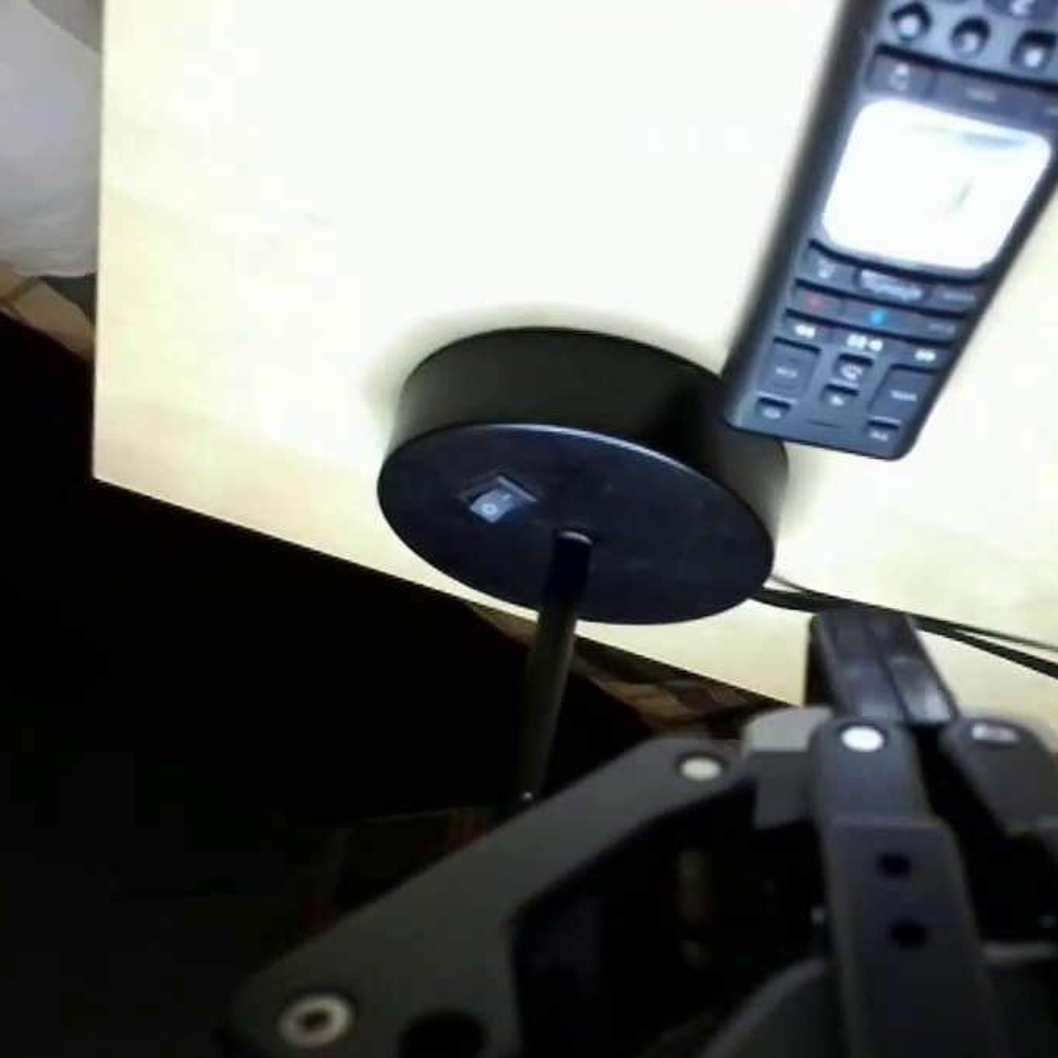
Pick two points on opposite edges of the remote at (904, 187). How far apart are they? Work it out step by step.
Actual size ≈ 4.6 cm
Edge pixels: (808, 132), (1016, 251)
Size in the image = √((1016 - 808)² + (251 - 132)²) = 240 px
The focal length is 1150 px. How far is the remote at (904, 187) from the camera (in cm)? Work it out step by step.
Distance = focal length · actual size / size in the image = 1150 · 4.6 / 240 = 22.0 cm
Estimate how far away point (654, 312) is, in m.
0.29
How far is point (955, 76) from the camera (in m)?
0.18
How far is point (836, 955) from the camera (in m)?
0.09
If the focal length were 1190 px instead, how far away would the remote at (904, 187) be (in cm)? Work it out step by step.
Distance = focal length · actual size / size in the image = 1190 · 4.6 / 240 = 22.8 cm
